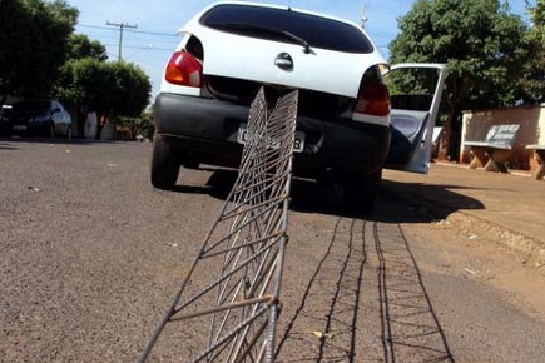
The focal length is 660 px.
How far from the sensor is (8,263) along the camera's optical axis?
3.42 meters

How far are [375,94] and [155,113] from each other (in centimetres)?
177

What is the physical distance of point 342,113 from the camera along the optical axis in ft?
17.4

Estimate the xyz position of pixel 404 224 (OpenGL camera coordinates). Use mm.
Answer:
(1203, -395, -6005)

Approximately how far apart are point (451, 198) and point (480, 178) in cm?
510

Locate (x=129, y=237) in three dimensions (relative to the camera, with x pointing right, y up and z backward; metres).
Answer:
(-0.90, -0.35, -4.26)

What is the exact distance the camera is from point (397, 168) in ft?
22.8

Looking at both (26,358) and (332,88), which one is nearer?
(26,358)

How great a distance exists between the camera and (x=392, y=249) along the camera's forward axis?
15.6 feet

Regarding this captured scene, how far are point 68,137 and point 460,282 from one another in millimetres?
21162

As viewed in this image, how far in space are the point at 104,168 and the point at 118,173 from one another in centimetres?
72

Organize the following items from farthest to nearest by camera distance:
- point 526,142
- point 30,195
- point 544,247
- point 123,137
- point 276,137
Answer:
point 123,137 > point 526,142 > point 30,195 > point 544,247 > point 276,137

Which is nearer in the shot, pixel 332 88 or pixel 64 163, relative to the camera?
pixel 332 88

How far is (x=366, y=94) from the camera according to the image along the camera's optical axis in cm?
532

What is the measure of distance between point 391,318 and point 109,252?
1677 mm

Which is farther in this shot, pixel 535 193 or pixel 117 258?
pixel 535 193

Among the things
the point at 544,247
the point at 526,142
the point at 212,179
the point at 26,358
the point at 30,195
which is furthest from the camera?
the point at 526,142

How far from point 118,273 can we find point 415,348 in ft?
5.15

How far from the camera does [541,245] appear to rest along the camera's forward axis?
4627 mm

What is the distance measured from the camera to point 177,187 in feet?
21.3

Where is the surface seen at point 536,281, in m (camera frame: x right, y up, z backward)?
(1.70, -0.64, -4.19)

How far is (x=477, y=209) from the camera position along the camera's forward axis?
6.40m

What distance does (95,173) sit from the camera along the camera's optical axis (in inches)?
302
